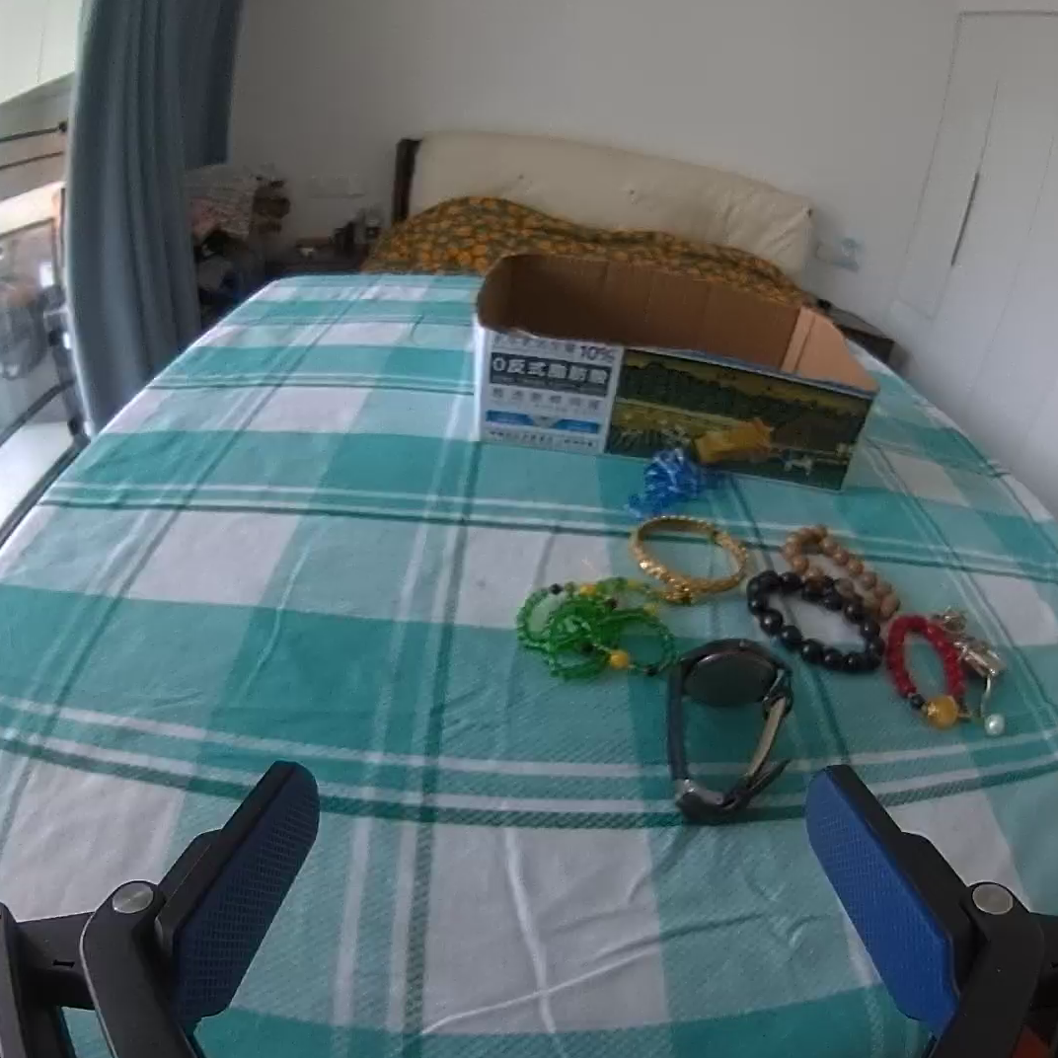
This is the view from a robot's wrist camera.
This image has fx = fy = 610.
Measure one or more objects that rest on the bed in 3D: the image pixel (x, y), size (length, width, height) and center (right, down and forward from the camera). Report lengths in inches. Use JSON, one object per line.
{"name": "black wristwatch", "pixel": [723, 672], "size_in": [2.7, 2.1, 1.2], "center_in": [3.1, 3.1, 8.3]}

